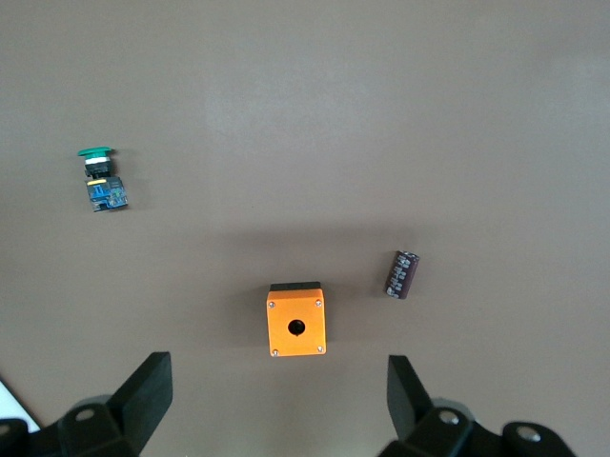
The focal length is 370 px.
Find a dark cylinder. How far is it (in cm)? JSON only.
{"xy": [402, 274], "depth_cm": 49.6}
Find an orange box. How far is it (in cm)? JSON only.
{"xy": [295, 322], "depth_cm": 48.3}
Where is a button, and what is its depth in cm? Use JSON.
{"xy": [96, 171], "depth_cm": 45.7}
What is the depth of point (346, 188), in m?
0.497
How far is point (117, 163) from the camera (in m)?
0.482
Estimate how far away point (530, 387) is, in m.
0.566
